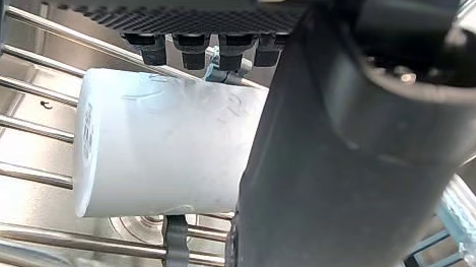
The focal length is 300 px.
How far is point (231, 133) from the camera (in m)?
0.143
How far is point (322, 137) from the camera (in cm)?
5.1
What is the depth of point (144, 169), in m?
0.127
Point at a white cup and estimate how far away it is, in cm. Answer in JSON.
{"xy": [157, 154], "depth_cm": 12.9}
